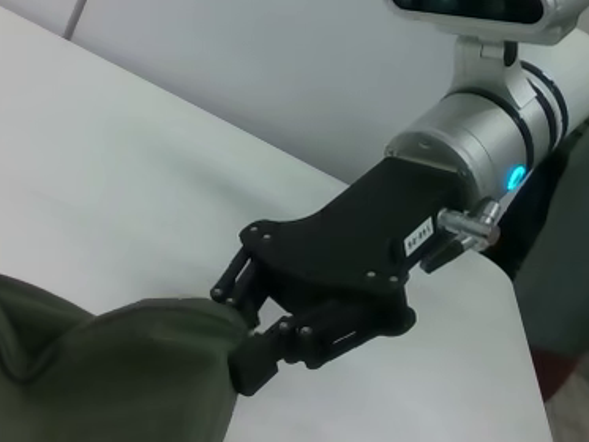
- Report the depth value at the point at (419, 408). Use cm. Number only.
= 55.2
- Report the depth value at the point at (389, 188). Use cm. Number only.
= 41.7
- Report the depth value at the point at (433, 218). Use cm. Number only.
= 40.4
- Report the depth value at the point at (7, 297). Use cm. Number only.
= 43.3
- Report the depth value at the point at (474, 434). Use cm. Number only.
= 55.7
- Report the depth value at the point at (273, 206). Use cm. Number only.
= 68.6
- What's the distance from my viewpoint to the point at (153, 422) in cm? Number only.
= 38.6
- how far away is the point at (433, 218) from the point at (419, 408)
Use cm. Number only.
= 18.2
